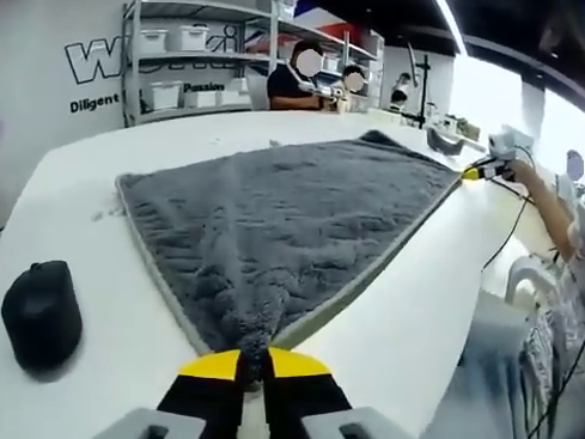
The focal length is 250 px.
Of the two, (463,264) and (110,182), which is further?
(110,182)

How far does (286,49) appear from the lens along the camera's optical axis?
113.60 inches

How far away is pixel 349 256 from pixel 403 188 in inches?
8.77

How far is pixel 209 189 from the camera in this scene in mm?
278

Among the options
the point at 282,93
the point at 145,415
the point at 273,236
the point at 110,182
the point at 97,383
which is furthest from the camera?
the point at 282,93

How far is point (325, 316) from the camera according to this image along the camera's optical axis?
14.7 centimetres

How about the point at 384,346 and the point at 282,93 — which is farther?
the point at 282,93

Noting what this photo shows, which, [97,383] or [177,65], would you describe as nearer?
[97,383]

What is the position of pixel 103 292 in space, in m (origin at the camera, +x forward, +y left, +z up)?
(0.143, 0.139, -0.053)

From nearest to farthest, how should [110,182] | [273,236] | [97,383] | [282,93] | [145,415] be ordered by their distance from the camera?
1. [145,415]
2. [97,383]
3. [273,236]
4. [110,182]
5. [282,93]

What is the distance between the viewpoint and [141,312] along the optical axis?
0.447 ft

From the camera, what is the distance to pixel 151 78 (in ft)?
6.775

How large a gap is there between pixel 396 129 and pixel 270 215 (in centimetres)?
122.8

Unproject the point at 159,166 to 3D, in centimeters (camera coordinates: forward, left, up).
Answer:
(38.7, 22.7, 9.5)

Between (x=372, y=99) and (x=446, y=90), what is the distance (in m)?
2.314

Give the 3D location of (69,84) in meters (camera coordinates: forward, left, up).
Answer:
(1.415, 2.036, 1.364)

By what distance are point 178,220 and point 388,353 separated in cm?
19.9

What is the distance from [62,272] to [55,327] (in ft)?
0.168

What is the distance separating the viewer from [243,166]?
1.153 feet

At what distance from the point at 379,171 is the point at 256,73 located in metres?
3.336

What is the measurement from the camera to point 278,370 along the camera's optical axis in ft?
0.277

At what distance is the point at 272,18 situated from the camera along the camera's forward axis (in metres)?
2.131

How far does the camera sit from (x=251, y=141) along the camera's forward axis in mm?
566
